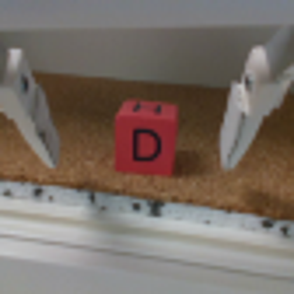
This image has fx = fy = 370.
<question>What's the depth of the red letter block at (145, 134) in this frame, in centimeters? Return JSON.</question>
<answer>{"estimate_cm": 20}</answer>
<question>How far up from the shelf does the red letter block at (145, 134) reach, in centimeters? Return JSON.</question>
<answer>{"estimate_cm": 5}</answer>
